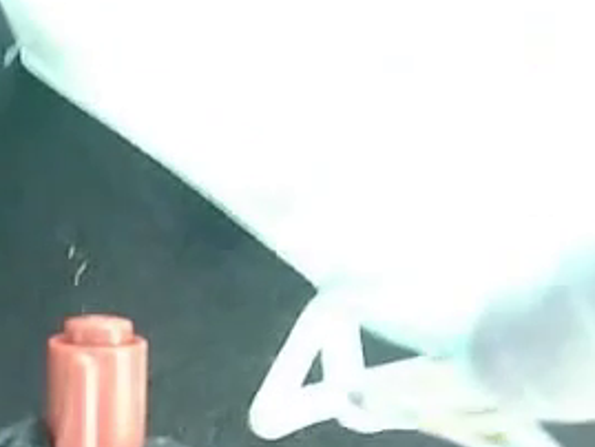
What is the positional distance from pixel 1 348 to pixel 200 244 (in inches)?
2.29

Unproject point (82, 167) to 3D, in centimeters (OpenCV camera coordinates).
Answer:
(-5.6, -1.5, 25.8)

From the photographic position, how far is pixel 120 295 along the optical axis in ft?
0.829

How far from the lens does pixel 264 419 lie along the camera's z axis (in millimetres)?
254

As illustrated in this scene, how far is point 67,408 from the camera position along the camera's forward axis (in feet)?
0.428

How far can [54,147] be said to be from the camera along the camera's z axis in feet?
0.845

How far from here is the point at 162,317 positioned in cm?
25.4

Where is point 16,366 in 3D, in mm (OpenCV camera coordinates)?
(-70, 35, 242)

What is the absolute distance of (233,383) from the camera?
254mm

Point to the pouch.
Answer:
(423, 36)

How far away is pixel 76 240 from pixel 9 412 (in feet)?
0.156

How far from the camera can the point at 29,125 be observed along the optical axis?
0.258 meters

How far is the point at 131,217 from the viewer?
10.17 inches
